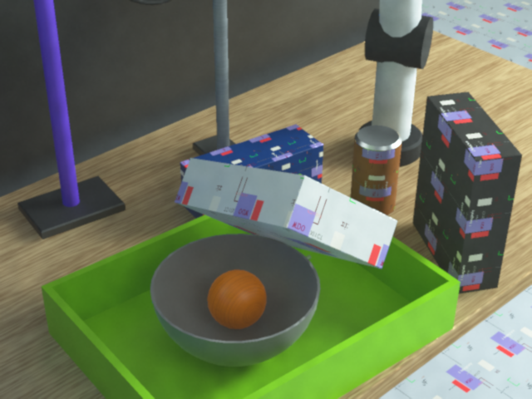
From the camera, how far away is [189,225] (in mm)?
1230

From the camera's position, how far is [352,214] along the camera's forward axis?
1039 mm

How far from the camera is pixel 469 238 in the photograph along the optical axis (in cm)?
118.5

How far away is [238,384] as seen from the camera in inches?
43.22

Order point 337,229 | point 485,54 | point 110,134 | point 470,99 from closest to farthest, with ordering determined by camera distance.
1. point 337,229
2. point 470,99
3. point 110,134
4. point 485,54

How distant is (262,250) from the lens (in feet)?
3.93

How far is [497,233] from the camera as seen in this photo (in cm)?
119.1

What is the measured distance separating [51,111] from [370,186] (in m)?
0.45

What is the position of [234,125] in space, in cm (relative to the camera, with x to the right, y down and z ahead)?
(-5.2, -12.4, 159.0)

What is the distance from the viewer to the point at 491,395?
2285mm

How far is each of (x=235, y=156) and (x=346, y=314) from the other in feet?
1.00

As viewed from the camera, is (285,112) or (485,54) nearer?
(285,112)

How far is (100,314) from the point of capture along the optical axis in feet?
3.92

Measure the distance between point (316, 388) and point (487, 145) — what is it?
0.36 meters

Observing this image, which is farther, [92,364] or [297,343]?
[297,343]

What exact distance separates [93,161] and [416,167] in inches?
19.97

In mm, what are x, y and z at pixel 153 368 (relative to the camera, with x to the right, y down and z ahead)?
(-132, 199, 1118)
